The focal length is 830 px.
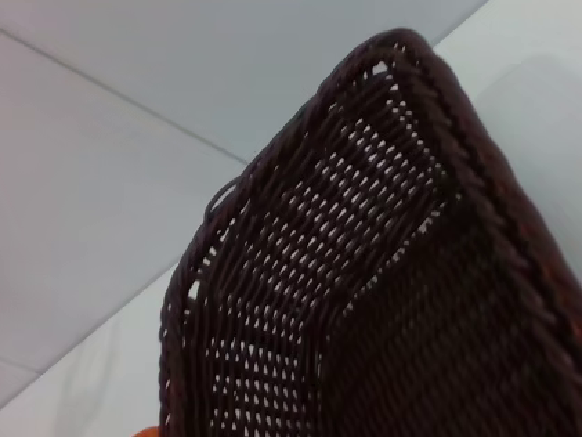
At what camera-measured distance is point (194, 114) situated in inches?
23.39

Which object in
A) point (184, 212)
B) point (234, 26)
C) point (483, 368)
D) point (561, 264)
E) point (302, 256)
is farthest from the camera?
point (184, 212)

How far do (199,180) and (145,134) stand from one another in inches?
2.32

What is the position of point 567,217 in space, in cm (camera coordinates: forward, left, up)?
(37.7, -12.7, 0.0)

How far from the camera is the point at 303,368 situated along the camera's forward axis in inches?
17.81

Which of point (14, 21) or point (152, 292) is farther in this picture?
point (152, 292)

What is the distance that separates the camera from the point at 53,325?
81.8cm

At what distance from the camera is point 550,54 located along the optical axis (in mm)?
439

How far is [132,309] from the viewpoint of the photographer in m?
0.769

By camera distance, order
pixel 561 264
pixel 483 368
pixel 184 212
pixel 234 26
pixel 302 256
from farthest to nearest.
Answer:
pixel 184 212, pixel 234 26, pixel 302 256, pixel 483 368, pixel 561 264

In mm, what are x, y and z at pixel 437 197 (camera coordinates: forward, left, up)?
(414, -73, 11)

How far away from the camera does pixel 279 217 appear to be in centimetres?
42.9

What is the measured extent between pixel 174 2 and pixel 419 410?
0.292 meters

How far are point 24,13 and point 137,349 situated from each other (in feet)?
0.990

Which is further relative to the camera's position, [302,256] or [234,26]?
[234,26]

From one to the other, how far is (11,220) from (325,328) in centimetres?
33.9

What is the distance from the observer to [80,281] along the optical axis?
0.758m

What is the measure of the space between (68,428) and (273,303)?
1.279ft

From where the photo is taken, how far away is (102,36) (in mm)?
544

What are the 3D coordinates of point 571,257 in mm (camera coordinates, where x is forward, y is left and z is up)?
(365, -124, -18)

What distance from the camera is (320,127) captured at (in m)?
0.396

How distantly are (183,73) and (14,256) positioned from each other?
26.4cm

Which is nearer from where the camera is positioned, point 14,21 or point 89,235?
point 14,21
